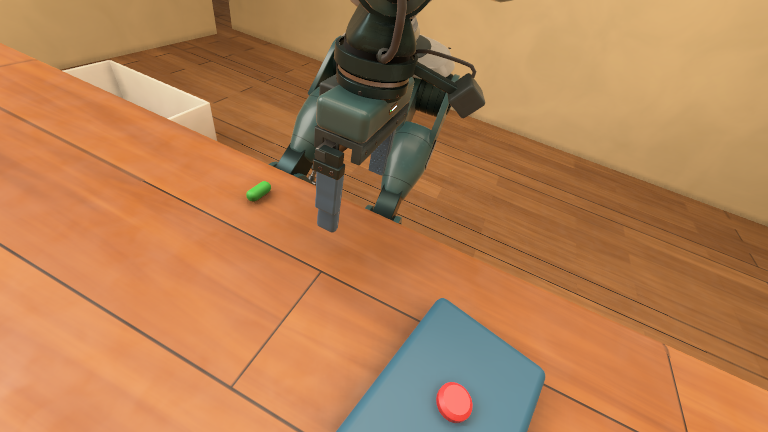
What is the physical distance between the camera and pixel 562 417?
0.923ft

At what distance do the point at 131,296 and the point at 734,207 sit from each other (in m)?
3.013

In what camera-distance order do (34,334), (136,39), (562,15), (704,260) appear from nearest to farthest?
(34,334)
(704,260)
(562,15)
(136,39)

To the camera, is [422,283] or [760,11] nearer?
[422,283]

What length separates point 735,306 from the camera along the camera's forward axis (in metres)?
1.455

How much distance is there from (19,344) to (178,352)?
11.3 centimetres

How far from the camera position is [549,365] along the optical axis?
0.314m

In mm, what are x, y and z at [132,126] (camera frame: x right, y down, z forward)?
(-358, -127, 460)

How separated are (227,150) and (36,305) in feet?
0.864

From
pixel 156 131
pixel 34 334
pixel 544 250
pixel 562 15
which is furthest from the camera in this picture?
pixel 562 15

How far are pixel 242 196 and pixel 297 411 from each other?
0.841 ft

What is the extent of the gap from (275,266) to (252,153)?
1.427 meters

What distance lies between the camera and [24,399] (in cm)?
22.4

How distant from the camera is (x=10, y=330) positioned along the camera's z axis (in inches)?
9.92

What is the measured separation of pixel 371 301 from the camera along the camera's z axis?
0.329 m

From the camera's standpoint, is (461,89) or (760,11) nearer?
(461,89)

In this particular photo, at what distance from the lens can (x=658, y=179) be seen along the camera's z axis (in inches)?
83.79

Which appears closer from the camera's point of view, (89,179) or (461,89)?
(461,89)

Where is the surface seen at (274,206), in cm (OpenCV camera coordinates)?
(-13.5, -1.2, 39.9)

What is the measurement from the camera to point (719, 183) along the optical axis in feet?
6.573

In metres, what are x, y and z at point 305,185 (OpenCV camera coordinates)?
(-0.106, -0.041, 0.437)

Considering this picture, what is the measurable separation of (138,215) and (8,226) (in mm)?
106

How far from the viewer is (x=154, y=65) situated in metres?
2.070
